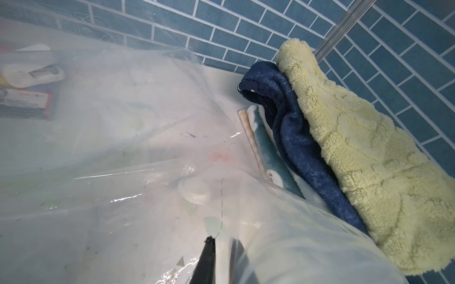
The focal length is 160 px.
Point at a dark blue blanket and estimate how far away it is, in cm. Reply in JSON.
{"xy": [290, 123], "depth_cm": 27.3}
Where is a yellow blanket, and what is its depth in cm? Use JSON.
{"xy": [369, 159], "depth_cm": 21.5}
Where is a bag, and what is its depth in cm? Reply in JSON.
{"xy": [123, 147], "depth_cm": 26.2}
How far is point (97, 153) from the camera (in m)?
0.242
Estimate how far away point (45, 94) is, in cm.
24.8
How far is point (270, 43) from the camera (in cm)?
51.4
